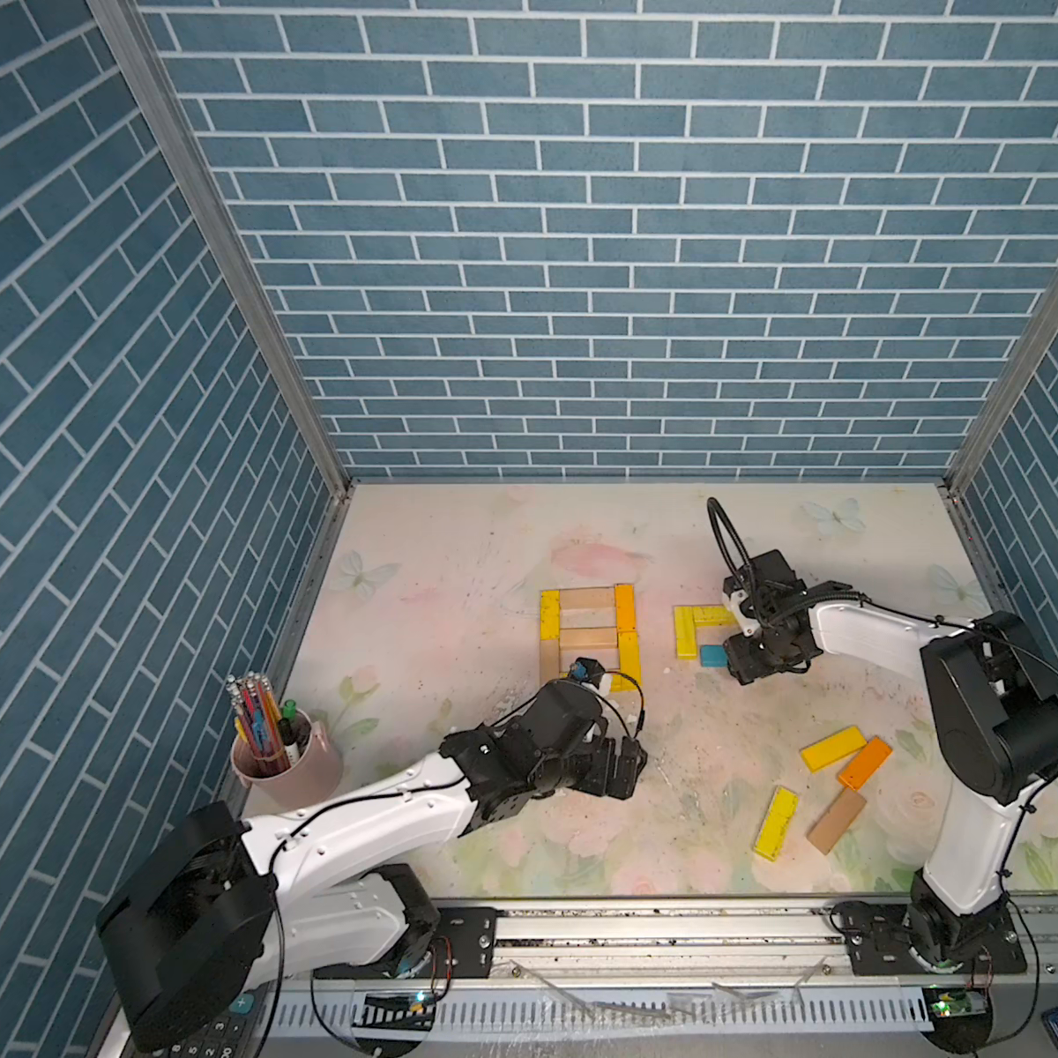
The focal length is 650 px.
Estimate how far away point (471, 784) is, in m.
0.57
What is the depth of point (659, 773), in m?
0.89
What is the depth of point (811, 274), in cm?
95.1
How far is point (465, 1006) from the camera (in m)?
0.72
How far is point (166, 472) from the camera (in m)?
0.80
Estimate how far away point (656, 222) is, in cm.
89.7
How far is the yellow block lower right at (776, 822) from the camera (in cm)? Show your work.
Edges: (763, 856), (788, 787)
Physical size: about 9.0 cm
Size in the image = sqrt((788 - 763)^2 + (856 - 787)^2) = 73 px
Depth = focal length * physical size / size in the image = 650 * 9.0 / 73 = 80.1 cm
